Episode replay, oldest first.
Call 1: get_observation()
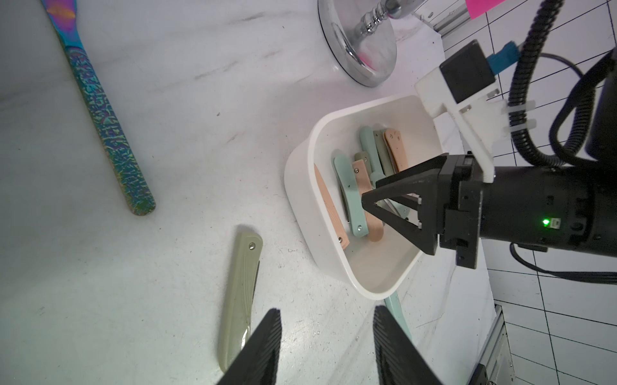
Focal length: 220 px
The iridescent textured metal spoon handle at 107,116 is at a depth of 13.8 centimeters.
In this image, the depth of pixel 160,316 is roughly 14.6 centimeters.
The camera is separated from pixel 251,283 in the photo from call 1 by 17.7 centimeters.
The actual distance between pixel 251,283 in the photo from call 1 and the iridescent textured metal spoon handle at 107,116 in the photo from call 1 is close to 14.5 centimeters.
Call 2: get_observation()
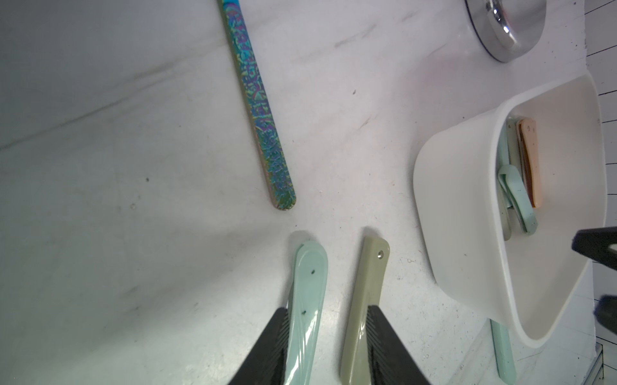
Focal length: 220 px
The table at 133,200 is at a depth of 9.5 centimeters.
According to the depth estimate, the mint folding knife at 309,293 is 13.3 centimeters from the camera.
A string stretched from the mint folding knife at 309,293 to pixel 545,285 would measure 21.6 centimeters.
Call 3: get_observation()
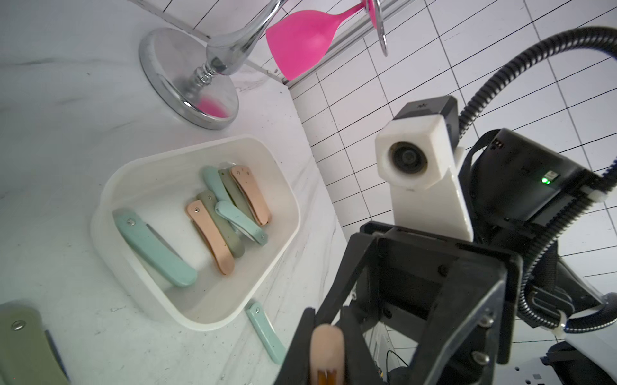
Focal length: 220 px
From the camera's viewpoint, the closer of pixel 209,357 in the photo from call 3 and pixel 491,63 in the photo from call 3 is pixel 209,357 in the photo from call 3.
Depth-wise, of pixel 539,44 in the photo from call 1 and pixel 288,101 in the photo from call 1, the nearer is pixel 539,44 in the photo from call 1.
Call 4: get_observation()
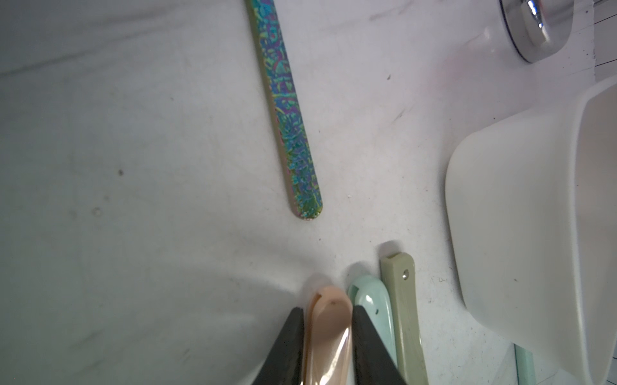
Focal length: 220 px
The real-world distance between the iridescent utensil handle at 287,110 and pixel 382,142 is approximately 6.0 centimeters.
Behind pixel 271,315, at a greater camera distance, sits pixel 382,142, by 3.2 centimeters.
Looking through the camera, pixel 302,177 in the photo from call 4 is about 9.2 centimeters away.
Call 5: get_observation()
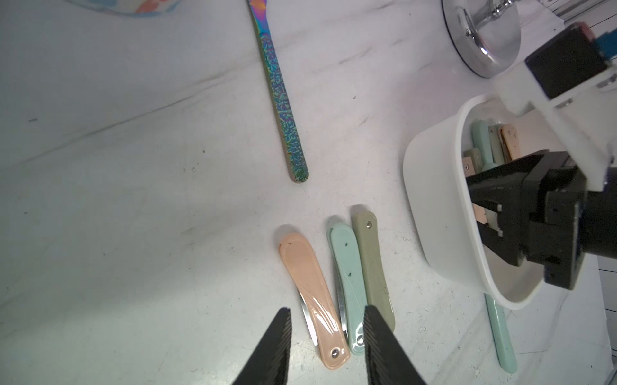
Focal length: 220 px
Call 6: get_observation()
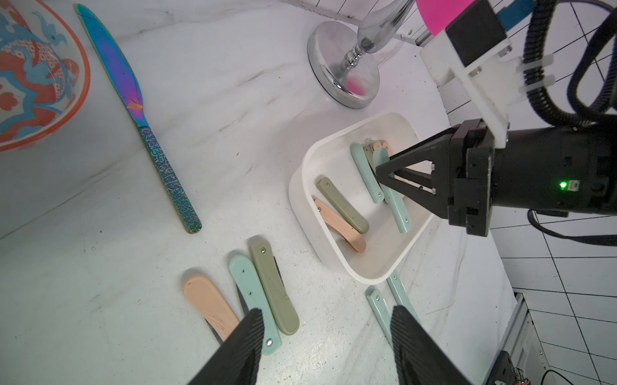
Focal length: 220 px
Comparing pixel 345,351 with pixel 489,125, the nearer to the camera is pixel 489,125.
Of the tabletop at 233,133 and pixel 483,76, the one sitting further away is the tabletop at 233,133.
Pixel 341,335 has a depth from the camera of 26.7 centimeters.
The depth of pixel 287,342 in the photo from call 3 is 34.4 centimeters.
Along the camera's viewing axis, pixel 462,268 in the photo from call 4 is 15.4 centimeters out.
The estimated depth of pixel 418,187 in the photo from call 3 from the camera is 12.5 centimeters.
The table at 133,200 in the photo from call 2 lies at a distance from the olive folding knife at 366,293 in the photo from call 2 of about 13.7 centimeters.
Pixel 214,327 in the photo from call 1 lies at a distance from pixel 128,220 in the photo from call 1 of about 9.4 centimeters.
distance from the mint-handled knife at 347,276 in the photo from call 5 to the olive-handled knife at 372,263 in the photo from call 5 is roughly 2.5 centimeters
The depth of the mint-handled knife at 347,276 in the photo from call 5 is 16.8 centimeters.
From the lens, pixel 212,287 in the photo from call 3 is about 26.6 centimeters away.
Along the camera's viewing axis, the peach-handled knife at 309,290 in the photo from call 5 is 15.2 centimeters out.
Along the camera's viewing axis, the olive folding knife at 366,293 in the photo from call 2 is 14.5 centimeters out.
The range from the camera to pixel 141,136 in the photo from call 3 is 25.5 centimeters.
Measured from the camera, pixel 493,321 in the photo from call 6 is 47.3 centimeters away.
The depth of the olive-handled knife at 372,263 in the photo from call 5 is 17.9 centimeters.
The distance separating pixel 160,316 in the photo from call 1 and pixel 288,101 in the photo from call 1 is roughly 20.7 centimeters.
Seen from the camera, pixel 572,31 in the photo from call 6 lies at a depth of 44.0 centimeters.
